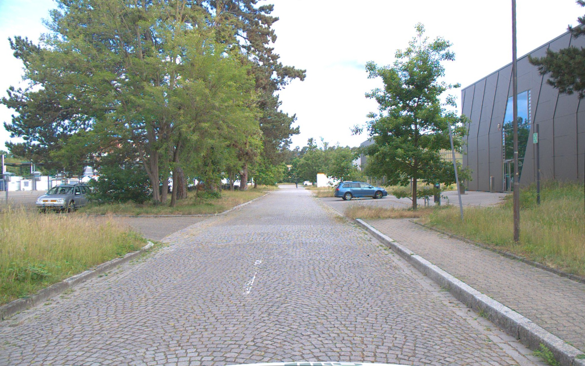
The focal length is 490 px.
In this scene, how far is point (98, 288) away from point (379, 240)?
7.88 metres

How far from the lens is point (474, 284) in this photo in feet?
23.1

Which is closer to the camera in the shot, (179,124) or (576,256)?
(576,256)

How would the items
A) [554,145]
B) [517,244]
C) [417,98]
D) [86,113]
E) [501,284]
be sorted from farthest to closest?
[554,145] > [86,113] > [417,98] > [517,244] > [501,284]

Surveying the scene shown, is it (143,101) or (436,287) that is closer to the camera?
(436,287)

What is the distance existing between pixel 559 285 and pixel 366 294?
101 inches

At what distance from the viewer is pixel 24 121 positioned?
3125 cm

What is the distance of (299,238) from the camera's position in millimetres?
13593

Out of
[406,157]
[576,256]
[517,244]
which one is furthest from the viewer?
[406,157]

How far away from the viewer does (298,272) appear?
8.36 m

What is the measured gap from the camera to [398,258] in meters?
10.5

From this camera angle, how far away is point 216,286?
731 centimetres

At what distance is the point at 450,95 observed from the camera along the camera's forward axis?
1891 cm

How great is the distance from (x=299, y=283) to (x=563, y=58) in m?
9.78

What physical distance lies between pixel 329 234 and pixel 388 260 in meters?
4.70

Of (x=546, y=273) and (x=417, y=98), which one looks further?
(x=417, y=98)

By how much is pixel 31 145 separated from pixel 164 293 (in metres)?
26.9

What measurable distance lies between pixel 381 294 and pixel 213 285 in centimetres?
253

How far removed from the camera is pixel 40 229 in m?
8.96

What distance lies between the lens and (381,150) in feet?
70.6

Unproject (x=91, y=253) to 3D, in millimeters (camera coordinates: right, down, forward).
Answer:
(-4107, 1395, 9832)

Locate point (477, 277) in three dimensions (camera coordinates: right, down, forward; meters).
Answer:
(2.75, 1.42, 7.50)

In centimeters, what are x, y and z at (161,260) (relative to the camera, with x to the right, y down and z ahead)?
(-289, 164, 1048)
